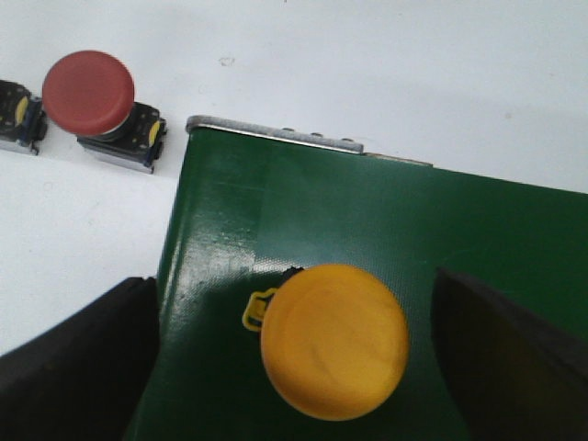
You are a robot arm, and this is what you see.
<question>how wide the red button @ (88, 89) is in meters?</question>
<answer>0.037 m.</answer>
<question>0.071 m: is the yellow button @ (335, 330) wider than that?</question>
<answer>Nope.</answer>
